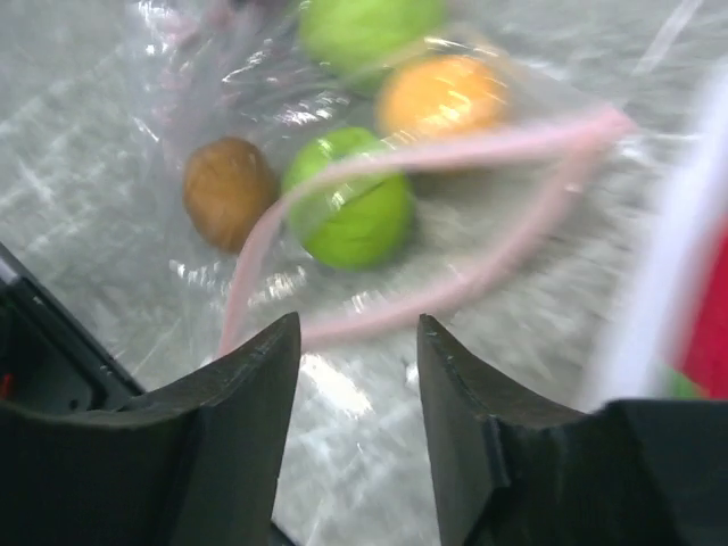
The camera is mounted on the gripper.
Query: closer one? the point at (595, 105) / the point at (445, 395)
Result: the point at (445, 395)
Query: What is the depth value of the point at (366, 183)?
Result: about 8.8 inches
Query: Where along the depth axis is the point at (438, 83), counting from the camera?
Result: about 8.8 inches
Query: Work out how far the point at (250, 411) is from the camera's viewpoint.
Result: about 3.6 inches
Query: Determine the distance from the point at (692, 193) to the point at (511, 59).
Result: about 5.1 inches
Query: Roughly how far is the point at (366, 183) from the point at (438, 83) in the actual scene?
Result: about 2.4 inches
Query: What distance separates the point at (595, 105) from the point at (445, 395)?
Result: about 9.3 inches
